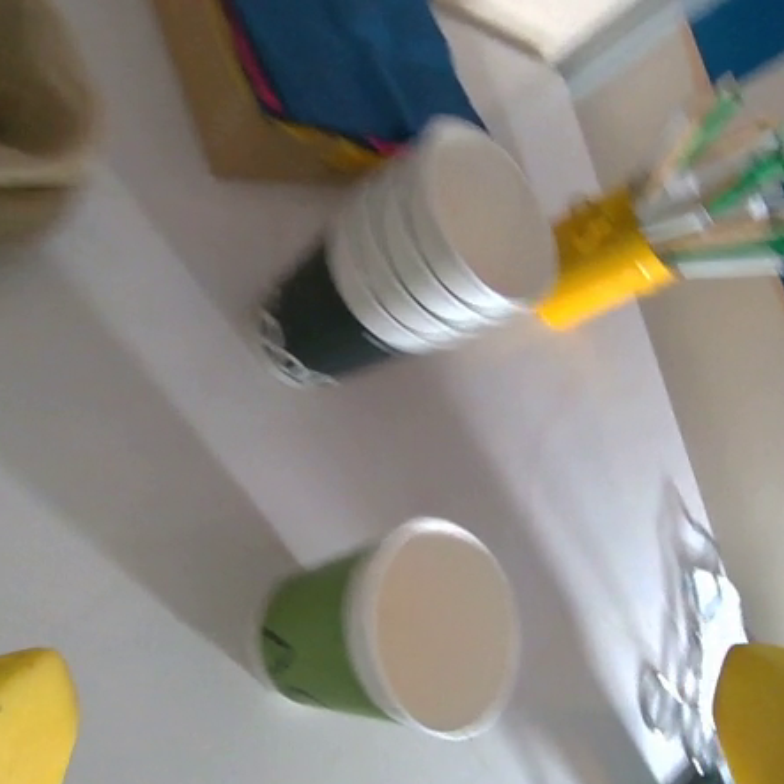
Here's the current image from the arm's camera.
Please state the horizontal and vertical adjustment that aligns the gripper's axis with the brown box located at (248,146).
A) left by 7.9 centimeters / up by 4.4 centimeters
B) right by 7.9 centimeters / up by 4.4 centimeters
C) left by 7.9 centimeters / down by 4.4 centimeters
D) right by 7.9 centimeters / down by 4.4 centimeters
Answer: A
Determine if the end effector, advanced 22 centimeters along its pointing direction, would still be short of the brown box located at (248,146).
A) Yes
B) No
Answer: A
